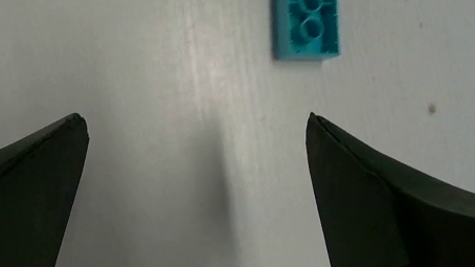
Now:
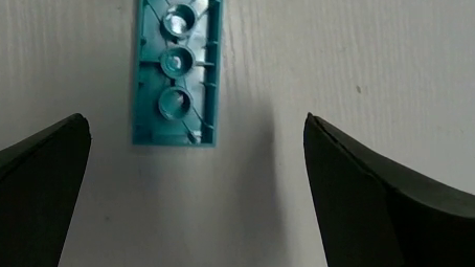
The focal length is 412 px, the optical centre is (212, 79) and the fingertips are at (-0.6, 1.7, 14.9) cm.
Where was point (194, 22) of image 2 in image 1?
out of view
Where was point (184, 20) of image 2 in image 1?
out of view
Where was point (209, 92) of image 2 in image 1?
[332, 21]
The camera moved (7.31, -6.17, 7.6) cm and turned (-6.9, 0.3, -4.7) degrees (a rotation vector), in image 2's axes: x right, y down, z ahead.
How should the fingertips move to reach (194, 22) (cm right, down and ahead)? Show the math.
In image 1: out of view, so can't triangulate
Estimated depth ~ 15.7 cm
Right of the camera = (x - centre x) * depth / focal length = (194 - 212) * 15.7 / 412 = -0.7 cm
Down from the camera = (y - centre y) * depth / focal length = (22 - 79) * 15.7 / 412 = -2.2 cm
From the fingertips = (right, down, depth) - fingertips = (-0.7, -2.2, 15.7) - (-0.6, 1.7, 14.9) = (-0.1, -3.9, 0.8) cm
Would the fingertips close on that exact spot? no
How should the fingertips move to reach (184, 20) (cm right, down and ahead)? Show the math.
In image 1: out of view, so can't triangulate
Estimated depth ~ 15.8 cm
Right of the camera = (x - centre x) * depth / focal length = (184 - 212) * 15.8 / 412 = -1.1 cm
Down from the camera = (y - centre y) * depth / focal length = (20 - 79) * 15.8 / 412 = -2.3 cm
From the fingertips = (right, down, depth) - fingertips = (-1.1, -2.3, 15.8) - (-0.6, 1.7, 14.9) = (-0.5, -4.0, 0.9) cm
Would the fingertips close on that exact spot? no
